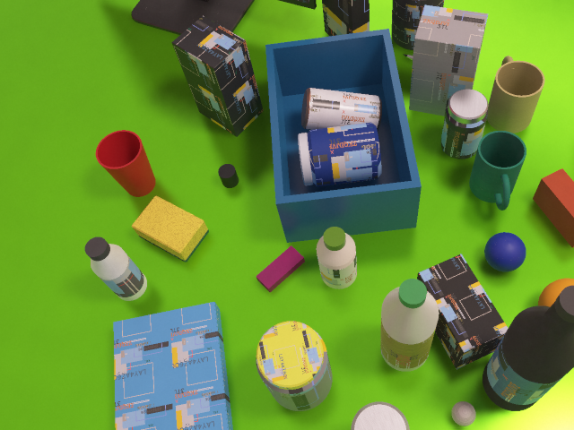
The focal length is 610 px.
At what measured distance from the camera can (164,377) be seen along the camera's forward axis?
0.83 m

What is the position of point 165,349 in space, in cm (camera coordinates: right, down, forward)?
(-16.8, 18.7, 85.2)

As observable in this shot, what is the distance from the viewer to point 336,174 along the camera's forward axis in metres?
0.92

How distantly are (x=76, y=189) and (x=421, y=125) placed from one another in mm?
592

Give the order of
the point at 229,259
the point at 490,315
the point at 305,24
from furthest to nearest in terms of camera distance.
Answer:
the point at 305,24 → the point at 229,259 → the point at 490,315

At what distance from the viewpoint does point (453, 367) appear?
0.82m

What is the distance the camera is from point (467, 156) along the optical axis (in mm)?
964

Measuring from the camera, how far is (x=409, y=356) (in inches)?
30.05

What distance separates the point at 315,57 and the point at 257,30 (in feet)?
0.72

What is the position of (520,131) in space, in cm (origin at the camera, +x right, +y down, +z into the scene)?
(38.3, -13.8, 98.8)

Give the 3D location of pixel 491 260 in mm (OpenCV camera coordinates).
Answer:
(288, 64, 848)

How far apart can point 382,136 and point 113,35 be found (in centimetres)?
58.4

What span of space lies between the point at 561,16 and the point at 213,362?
0.86 meters

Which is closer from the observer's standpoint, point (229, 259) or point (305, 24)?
point (229, 259)

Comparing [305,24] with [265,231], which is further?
[305,24]

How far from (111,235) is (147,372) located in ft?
0.83

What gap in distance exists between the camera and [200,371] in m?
0.83

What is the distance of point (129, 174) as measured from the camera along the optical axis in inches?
37.34

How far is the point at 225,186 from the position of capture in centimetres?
100.5

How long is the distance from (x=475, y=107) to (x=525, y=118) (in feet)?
0.40

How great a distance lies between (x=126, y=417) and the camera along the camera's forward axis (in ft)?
2.67

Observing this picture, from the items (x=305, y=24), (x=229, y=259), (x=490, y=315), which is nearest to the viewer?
(x=490, y=315)
